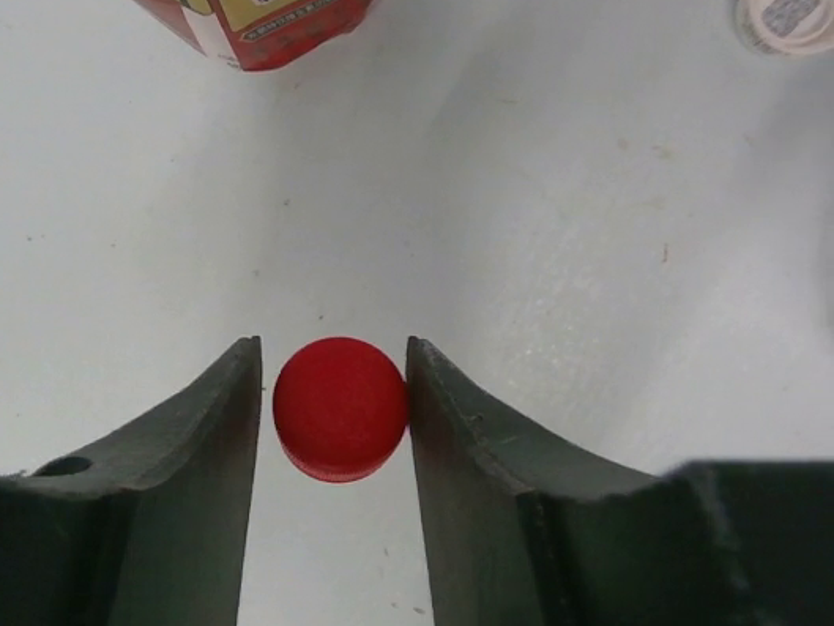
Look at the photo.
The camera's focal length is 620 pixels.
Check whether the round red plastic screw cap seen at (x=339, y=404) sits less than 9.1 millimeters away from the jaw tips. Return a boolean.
false
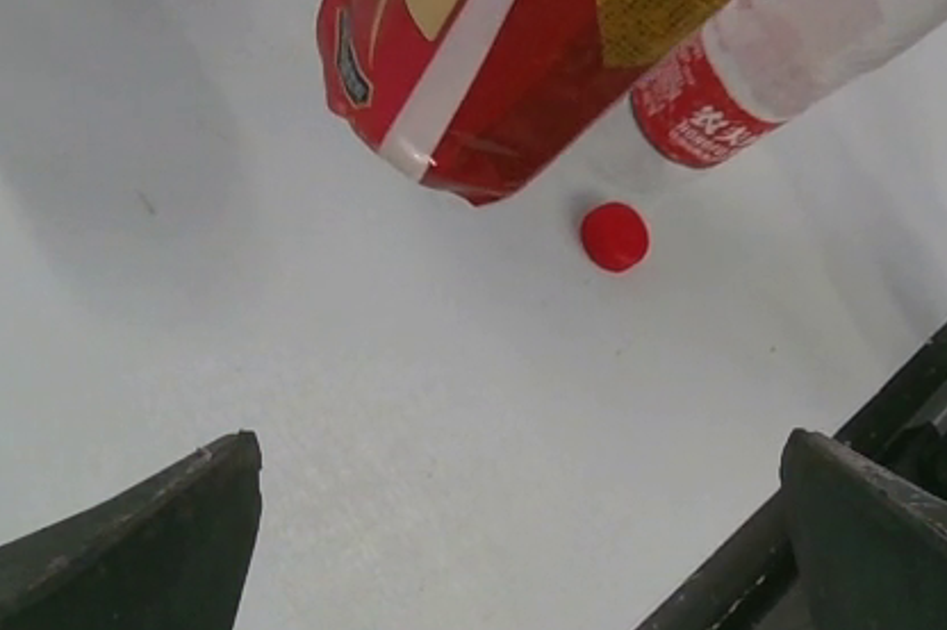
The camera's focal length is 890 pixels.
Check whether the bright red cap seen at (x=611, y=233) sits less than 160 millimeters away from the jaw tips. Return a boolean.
false
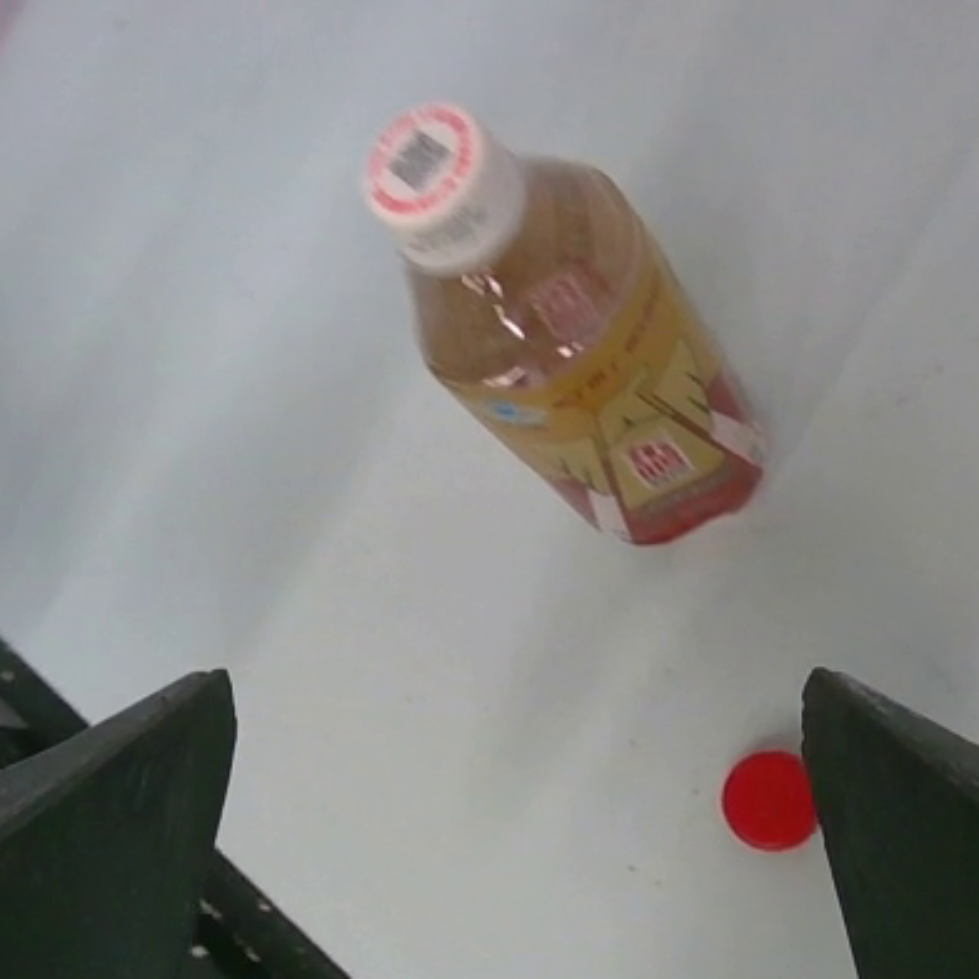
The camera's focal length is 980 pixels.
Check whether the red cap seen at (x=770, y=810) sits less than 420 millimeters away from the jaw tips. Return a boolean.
true
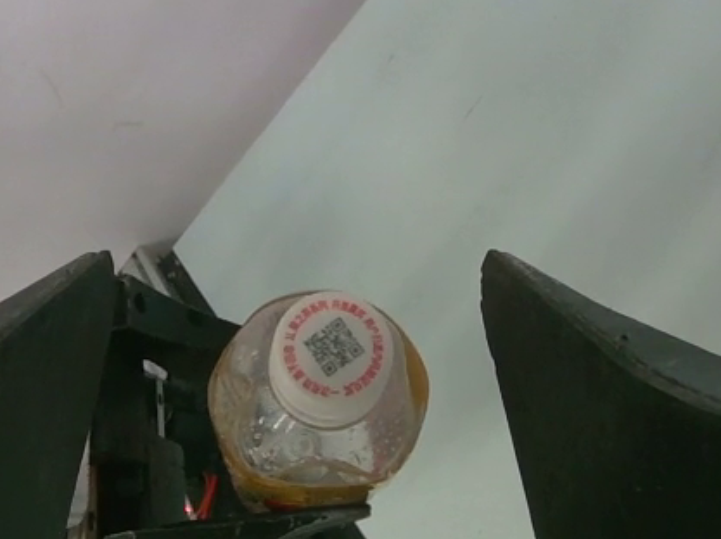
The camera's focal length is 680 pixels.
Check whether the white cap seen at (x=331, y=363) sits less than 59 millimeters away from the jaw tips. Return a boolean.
true
